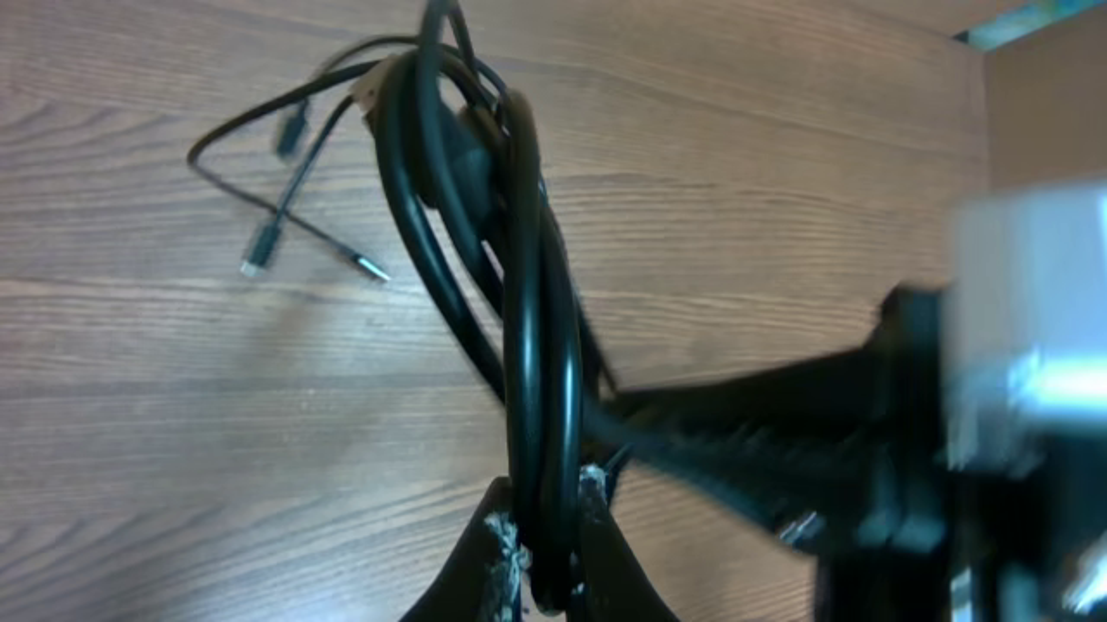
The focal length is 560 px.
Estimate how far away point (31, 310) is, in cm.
37.0
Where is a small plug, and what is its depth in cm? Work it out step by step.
Pixel: (267, 235)
Edges: (249, 277), (275, 220)
Size in pixels = √((275 - 249)² + (277 - 220)²) = 63 px
Actual size ≈ 4.8 cm
Depth = focal length × actual size / size in pixels = 560 × 4.8 / 63 = 42.7 cm
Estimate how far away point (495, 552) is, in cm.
6.8
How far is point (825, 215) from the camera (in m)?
0.675
